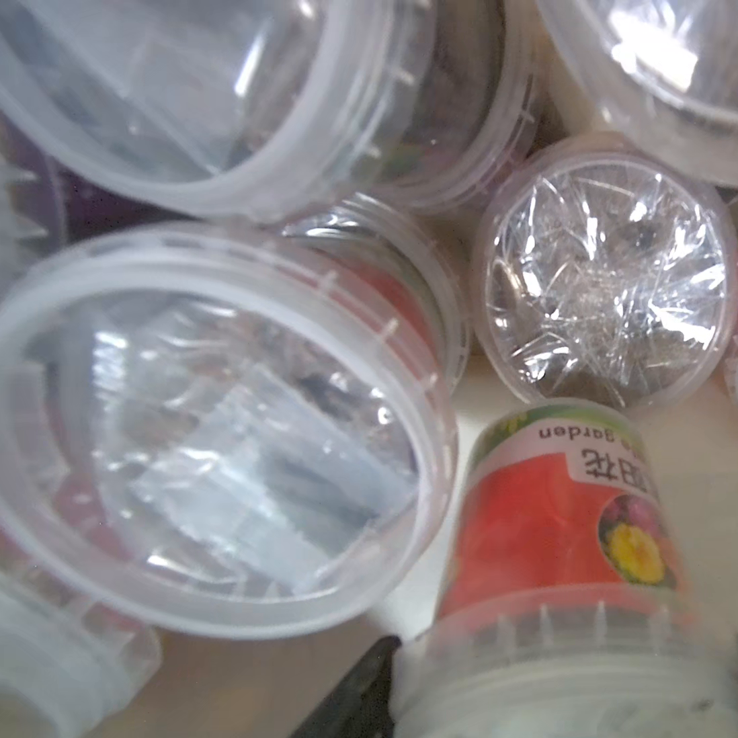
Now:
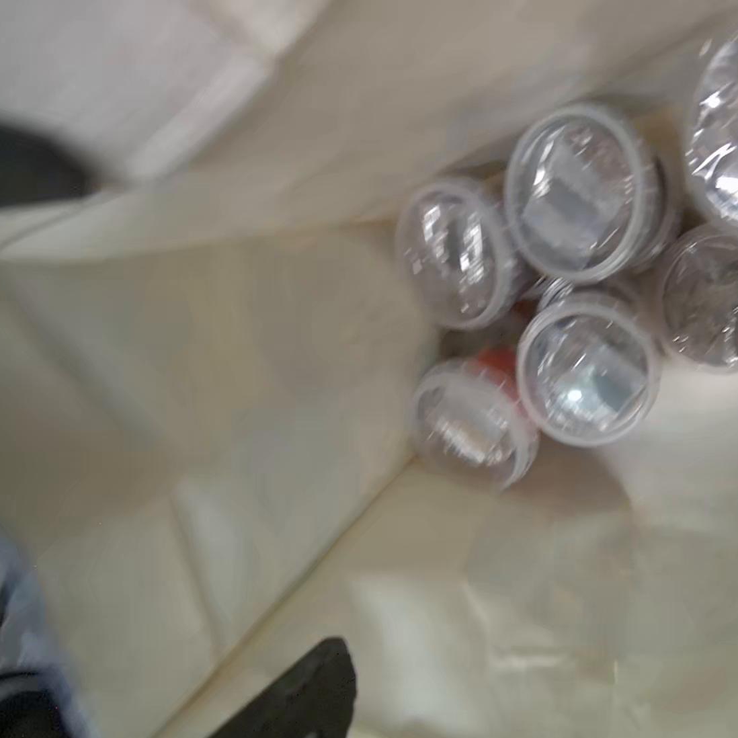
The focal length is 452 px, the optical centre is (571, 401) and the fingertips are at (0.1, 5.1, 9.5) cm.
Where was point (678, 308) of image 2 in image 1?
[522, 303]
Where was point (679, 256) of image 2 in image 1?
[527, 196]
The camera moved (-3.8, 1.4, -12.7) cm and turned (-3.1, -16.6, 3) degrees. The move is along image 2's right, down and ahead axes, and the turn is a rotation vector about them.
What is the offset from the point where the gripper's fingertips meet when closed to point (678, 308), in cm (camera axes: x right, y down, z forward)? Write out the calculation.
Match in image 1: (522, 303)
Lens distortion: small, but non-square pixels can throw off triangulation
Estimated depth ≈ 26.0 cm
Right of the camera ≈ 6.2 cm
Down from the camera ≈ -5.0 cm
Offset = (right, down, depth) - fingertips = (6.2, -5.0, 26.0) - (0.1, 5.1, 9.5) = (6.1, -10.1, 16.5) cm
Would closing now pinch that exact spot? no
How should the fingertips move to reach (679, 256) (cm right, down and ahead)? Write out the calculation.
Match in image 1: (527, 196)
Lens distortion: small
With the camera's turn undone = (527, 196) rotated by (3.1, 16.6, -3) degrees = (648, 162)
Disparity in y = 162 - 256 = -94 px
Pixels from centre = 162 - 401 = -239 px
Depth = (focal length * move down - pixels from centre * move ahead) / disparity = (452 * 1.4 - (-239) * (-12.7)) / (-94) = (632.8 - 3035.3) / (-94) = -2402.5 / (-94) = 25.6 cm
Right of the camera ≈ 6.1 cm
Down from the camera ≈ -7.7 cm
Offset = (right, down, depth) - fingertips = (6.1, -7.7, 25.6) - (0.1, 5.1, 9.5) = (6.0, -12.8, 16.1) cm
Would closing now pinch that exact spot? no
